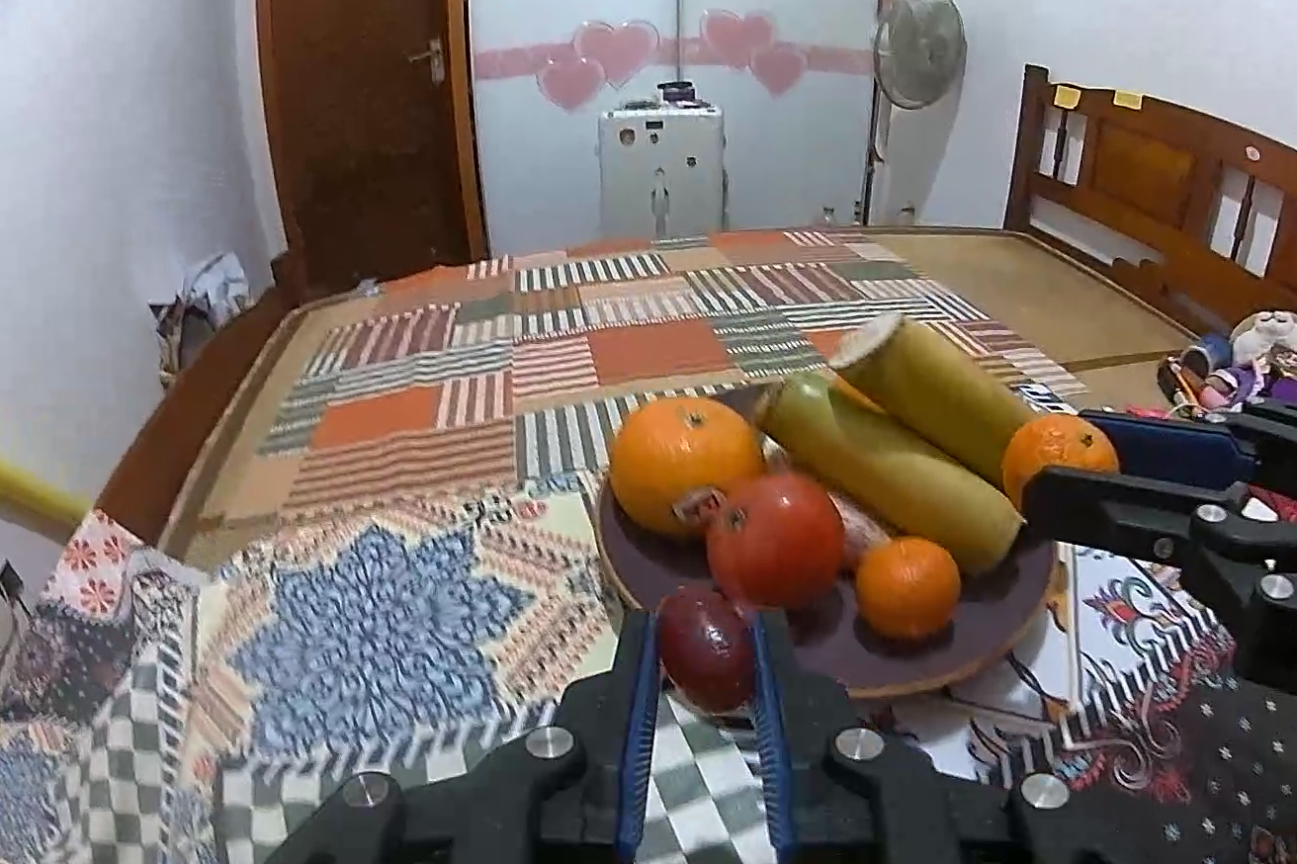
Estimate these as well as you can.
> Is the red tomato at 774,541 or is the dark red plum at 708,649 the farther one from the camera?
red tomato
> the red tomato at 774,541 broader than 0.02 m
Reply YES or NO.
YES.
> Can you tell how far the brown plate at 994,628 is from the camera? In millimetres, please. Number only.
196
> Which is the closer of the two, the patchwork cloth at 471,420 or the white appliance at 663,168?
patchwork cloth
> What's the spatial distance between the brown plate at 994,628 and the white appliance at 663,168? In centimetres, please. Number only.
168.2
